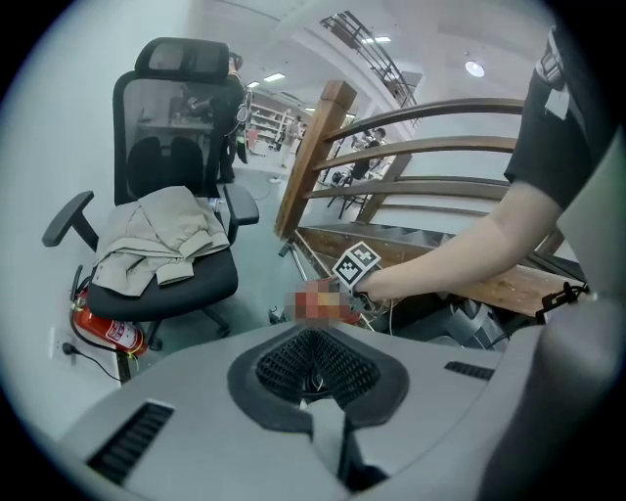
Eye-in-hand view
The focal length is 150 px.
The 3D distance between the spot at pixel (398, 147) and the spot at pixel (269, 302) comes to 113 cm.
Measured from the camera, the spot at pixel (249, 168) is 257 cm away.
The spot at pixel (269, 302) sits 91 cm from the camera.
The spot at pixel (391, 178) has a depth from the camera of 185 cm.
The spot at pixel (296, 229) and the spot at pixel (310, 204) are 109 cm apart.
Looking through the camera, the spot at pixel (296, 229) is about 142 cm away.
